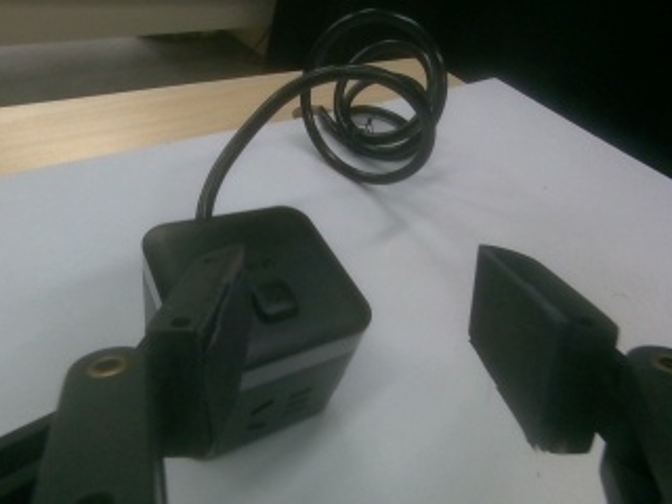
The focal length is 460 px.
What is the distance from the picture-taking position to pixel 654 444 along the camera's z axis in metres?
0.057

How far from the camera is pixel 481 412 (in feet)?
0.645

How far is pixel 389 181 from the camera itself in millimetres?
279

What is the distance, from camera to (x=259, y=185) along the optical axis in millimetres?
265

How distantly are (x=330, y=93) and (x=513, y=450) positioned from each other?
12.06 inches

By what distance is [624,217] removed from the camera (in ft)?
1.177

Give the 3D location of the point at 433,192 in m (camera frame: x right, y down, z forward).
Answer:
(0.066, -0.040, 0.311)

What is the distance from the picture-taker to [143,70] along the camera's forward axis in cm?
150.7

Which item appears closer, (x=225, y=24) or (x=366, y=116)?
(x=366, y=116)

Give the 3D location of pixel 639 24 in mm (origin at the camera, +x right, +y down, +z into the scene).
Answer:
(415, -313, 638)

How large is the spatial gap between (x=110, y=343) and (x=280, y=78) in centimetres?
31.9

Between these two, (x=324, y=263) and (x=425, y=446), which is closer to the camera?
(x=324, y=263)

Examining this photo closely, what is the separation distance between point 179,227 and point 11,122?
21.8 centimetres

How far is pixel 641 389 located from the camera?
0.063m

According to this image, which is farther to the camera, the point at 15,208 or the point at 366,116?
the point at 366,116

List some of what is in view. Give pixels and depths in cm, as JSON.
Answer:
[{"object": "coil", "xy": [376, 116], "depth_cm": 36.5}, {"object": "black cube-shaped power socket", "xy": [292, 246], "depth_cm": 15.2}]

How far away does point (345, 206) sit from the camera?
27.3cm

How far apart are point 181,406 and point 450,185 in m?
0.283
